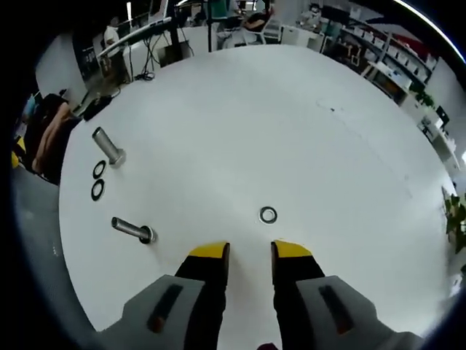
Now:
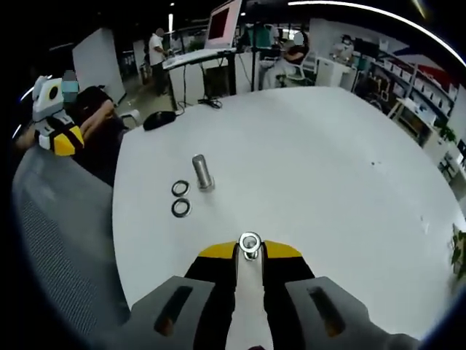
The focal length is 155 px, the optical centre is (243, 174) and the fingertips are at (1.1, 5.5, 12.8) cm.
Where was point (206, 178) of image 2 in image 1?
[113, 151]
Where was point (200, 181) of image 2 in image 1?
[108, 156]
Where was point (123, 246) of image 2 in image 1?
[66, 240]
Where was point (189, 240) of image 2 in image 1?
[103, 223]
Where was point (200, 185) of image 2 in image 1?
[110, 161]
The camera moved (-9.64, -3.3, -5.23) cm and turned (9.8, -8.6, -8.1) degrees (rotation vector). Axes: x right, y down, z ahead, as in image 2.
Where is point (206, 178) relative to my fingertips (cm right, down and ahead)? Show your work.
Match in image 1: (113, 151)
Lens distortion: too large to triangulate
Depth by eye ≈ 23.9 cm
Right of the camera ≈ -5.9 cm
Down from the camera ≈ 0.6 cm
From the fingertips = (right, down, depth) − fingertips = (-5.9, 0.6, 23.9) − (1.1, 5.5, 12.8) = (-7.0, -4.9, 11.1) cm
Between the fingers? no
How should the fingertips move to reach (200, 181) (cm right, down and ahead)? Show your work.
Match in image 1: (108, 156)
Lens distortion: too large to triangulate
Depth by eye ≈ 24.1 cm
Right of the camera ≈ -6.9 cm
Down from the camera ≈ 1.1 cm
From the fingertips = (right, down, depth) − fingertips = (-6.9, 1.1, 24.1) − (1.1, 5.5, 12.8) = (-8.0, -4.4, 11.3) cm
Between the fingers? no
